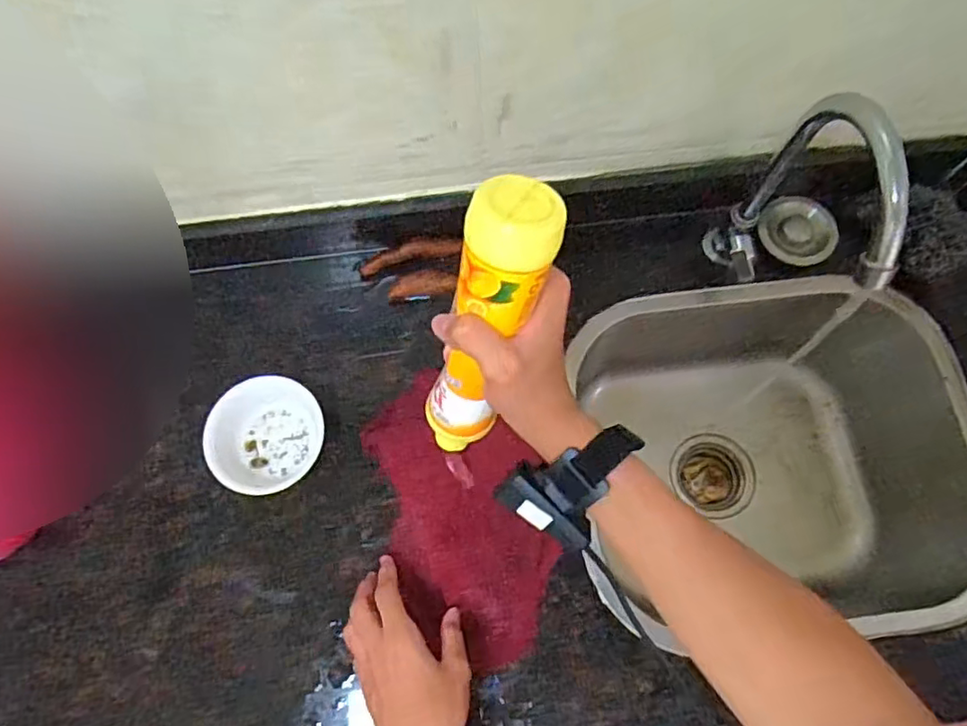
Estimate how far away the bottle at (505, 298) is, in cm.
38.3
